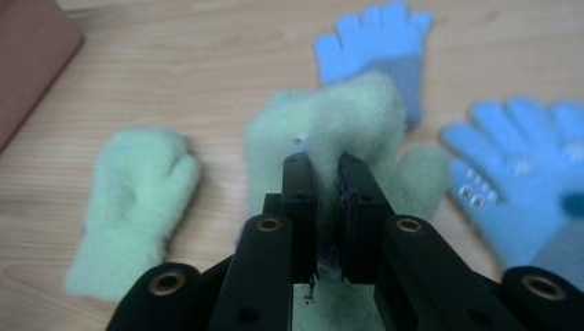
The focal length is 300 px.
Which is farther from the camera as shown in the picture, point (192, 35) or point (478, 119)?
point (192, 35)

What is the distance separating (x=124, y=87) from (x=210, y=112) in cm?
10.4

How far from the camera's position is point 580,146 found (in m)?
0.150

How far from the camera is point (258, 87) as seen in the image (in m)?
0.236

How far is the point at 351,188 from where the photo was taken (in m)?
0.078

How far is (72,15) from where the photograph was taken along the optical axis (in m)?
0.373

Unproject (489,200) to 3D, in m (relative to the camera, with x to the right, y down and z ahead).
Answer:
(0.099, 0.017, 0.148)

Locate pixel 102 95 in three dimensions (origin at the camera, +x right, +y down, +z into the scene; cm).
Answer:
(-17.5, -6.6, 27.7)

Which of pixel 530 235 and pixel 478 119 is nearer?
pixel 530 235

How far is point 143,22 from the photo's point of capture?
32.7 centimetres

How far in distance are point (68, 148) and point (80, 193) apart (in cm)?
5.6

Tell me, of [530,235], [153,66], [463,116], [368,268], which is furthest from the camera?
[153,66]

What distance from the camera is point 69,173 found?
235 millimetres

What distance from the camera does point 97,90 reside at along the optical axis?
28.3 centimetres

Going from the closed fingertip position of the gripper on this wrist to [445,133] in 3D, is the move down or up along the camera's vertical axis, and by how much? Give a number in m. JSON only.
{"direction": "up", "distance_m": 0.028}

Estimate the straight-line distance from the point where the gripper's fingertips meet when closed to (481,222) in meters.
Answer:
0.092

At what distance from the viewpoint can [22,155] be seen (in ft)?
0.850

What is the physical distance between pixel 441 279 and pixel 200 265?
0.148 m

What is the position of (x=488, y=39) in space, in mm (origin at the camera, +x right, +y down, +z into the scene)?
(140, -90, 210)

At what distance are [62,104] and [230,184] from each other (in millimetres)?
212

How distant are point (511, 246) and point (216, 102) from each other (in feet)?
0.685

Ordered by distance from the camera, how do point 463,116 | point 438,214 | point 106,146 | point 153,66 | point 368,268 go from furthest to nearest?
point 153,66 > point 106,146 > point 463,116 > point 438,214 > point 368,268

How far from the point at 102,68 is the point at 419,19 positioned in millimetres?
297

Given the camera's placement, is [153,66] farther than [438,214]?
Yes

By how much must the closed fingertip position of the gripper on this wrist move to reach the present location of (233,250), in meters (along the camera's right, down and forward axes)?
(-0.042, 0.041, 0.061)

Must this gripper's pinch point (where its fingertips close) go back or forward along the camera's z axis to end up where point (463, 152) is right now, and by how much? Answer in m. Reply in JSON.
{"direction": "forward", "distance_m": 0.053}

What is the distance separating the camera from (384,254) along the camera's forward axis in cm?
7.1
